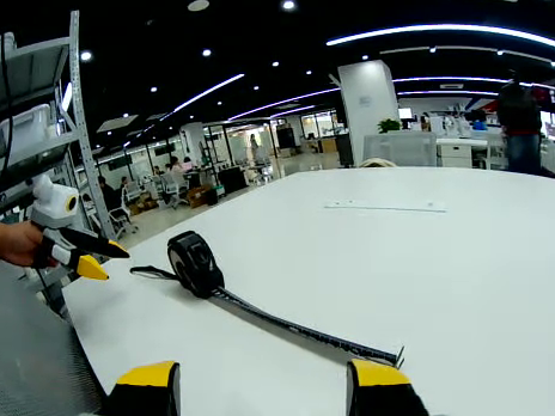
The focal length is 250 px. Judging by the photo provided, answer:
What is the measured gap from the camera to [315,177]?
1087 mm

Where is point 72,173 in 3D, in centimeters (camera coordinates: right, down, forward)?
(-129.7, -27.8, 122.7)

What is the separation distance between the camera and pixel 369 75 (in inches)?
183.79

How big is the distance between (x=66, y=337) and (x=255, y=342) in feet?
1.00

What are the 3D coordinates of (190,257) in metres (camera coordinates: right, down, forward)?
(-0.113, 0.063, 0.312)

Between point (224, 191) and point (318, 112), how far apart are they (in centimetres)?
296.7

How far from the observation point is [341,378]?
0.529 feet

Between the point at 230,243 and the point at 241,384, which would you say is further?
the point at 230,243

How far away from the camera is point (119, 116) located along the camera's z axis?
451.4cm

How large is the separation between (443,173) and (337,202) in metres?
0.49

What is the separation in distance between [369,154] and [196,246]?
1.24 metres

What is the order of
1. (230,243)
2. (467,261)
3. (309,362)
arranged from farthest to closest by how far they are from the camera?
1. (230,243)
2. (467,261)
3. (309,362)

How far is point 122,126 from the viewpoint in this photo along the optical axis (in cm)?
489.8

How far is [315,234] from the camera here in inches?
18.16

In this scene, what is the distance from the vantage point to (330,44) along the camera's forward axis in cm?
386.4

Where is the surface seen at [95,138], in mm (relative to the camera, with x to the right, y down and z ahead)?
(-4265, -1860, 4759)

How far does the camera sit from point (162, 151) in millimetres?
5505

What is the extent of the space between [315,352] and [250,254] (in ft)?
0.85

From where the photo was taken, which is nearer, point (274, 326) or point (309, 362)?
point (309, 362)

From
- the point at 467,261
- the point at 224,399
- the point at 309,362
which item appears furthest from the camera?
the point at 467,261

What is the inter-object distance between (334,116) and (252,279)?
606.0cm

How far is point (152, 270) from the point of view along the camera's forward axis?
431 millimetres

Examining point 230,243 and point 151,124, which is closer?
point 230,243
